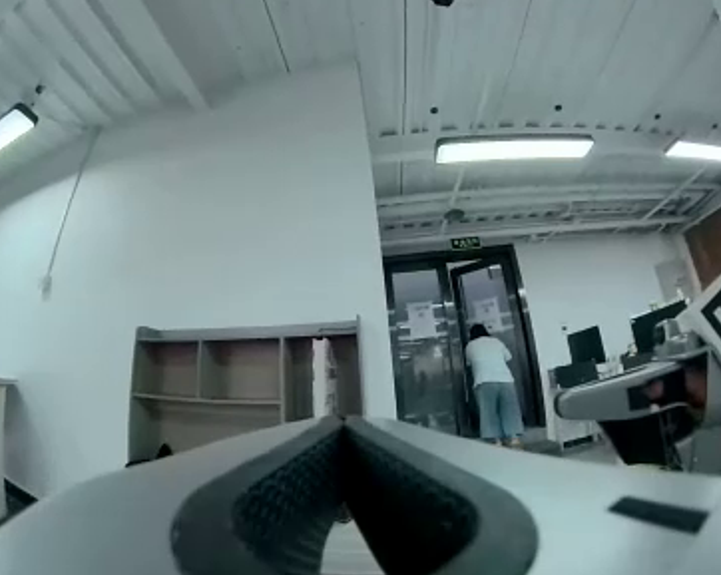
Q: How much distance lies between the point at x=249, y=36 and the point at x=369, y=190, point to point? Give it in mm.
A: 1229mm
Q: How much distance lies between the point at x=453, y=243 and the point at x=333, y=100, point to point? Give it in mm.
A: 2235mm
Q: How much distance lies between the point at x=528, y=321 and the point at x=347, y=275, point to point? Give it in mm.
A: 3237mm
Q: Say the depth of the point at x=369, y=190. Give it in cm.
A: 127.6cm
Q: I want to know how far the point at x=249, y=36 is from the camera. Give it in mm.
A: 1337mm
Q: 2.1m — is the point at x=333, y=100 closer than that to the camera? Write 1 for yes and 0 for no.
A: 1
